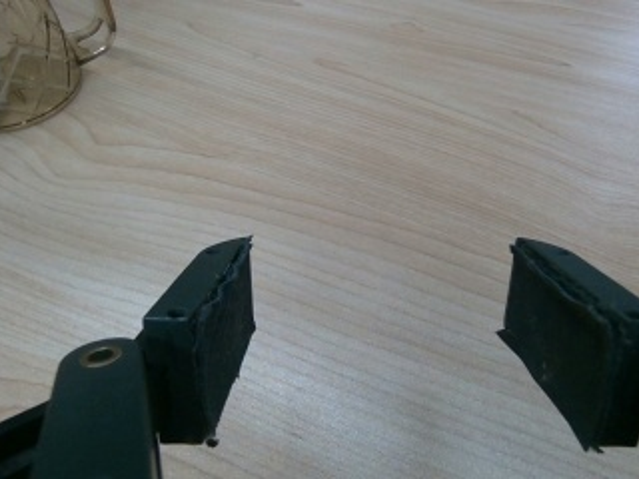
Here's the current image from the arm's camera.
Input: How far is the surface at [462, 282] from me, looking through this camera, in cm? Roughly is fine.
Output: 17 cm
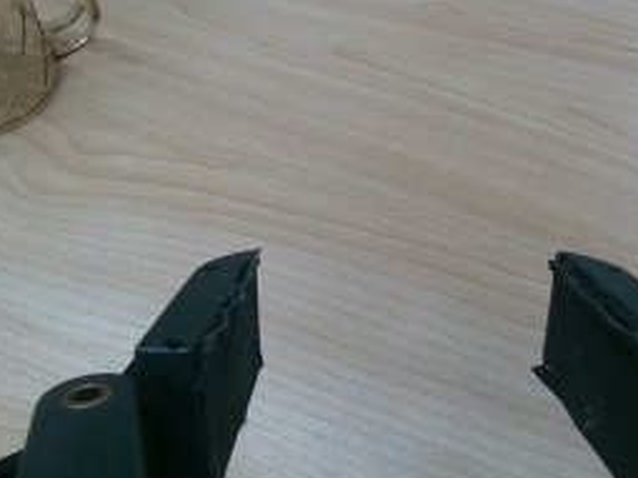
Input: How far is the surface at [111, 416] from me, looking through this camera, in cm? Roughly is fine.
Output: 6 cm
